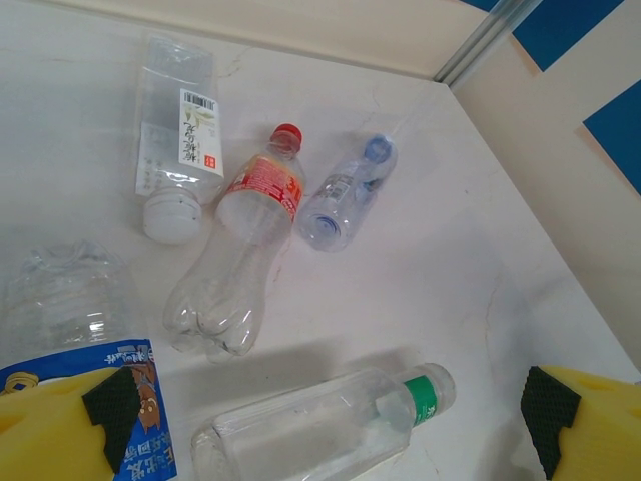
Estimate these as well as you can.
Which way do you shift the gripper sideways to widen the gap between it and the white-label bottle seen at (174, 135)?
Right
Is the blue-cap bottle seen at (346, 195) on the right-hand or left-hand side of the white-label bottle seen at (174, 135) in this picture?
Right
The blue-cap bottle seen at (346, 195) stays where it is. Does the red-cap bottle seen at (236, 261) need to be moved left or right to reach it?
Right
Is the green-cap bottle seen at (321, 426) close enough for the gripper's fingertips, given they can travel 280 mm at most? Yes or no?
Yes
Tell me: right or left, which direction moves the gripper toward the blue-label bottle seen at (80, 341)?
Left
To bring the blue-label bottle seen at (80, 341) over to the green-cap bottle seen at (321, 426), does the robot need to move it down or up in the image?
Down
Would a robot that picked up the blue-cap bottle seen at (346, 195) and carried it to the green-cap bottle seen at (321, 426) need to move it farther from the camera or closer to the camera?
Closer
